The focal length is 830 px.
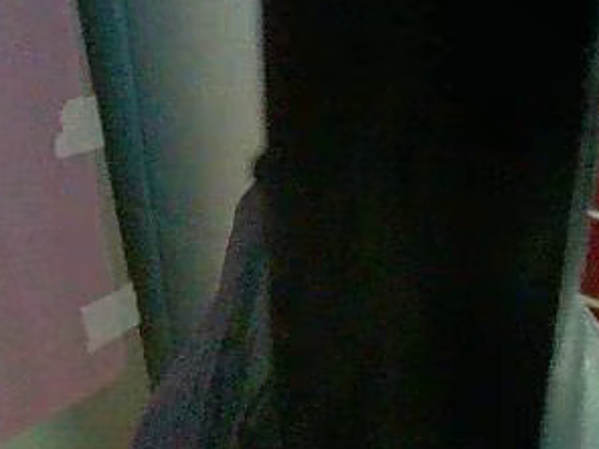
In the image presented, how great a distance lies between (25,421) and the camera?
0.56 m

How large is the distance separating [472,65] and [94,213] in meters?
0.53

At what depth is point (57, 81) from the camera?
511 mm

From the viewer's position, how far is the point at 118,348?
0.60 metres

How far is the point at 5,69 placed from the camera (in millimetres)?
483

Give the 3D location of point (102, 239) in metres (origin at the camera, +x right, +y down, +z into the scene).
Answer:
(-0.135, 0.010, 0.569)

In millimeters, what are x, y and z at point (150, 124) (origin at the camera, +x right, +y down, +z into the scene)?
(-115, -78, 639)

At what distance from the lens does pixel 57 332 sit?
560 millimetres

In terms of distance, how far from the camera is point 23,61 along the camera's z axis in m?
0.49

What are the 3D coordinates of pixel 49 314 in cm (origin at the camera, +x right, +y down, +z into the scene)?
(-16.4, 5.9, 55.1)

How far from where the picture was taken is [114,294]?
23.22 inches

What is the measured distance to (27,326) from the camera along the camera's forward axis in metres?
0.54

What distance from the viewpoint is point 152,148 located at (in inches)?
25.57
